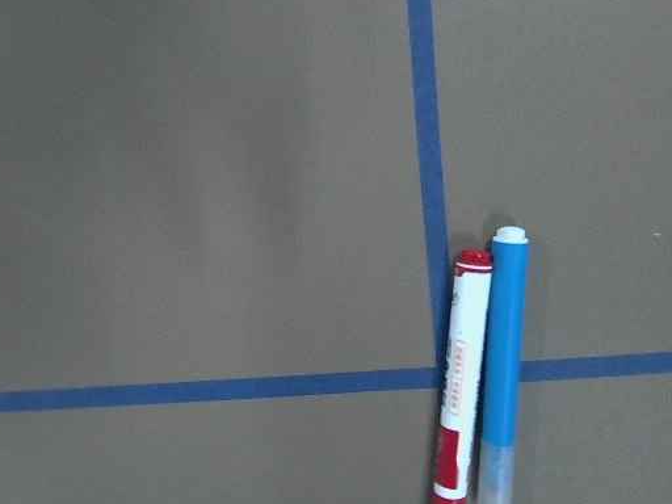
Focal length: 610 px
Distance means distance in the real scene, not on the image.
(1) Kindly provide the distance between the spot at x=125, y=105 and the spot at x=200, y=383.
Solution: 13.1 cm.
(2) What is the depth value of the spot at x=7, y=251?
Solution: 28.6 cm.
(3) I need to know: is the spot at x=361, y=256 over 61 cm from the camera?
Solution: No.
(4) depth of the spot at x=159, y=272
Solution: 28.3 cm.
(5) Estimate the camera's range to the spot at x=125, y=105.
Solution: 27.3 cm.
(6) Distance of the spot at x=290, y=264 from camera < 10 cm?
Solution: No.
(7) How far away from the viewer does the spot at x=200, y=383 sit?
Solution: 28.9 cm.
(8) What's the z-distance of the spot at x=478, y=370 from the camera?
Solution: 27.1 cm.
